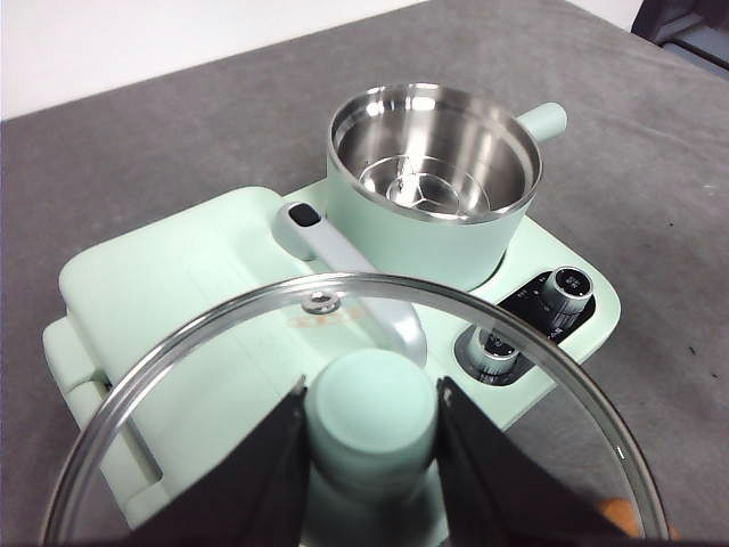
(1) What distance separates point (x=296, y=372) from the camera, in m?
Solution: Around 0.306 m.
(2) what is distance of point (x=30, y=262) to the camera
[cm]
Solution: Around 44.2 cm.
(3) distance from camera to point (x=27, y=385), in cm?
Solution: Around 37.4 cm.
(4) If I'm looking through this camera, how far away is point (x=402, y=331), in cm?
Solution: Around 29.0 cm.
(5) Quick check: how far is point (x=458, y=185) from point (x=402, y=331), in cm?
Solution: Around 19.0 cm.
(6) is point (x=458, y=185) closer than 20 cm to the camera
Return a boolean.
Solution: False
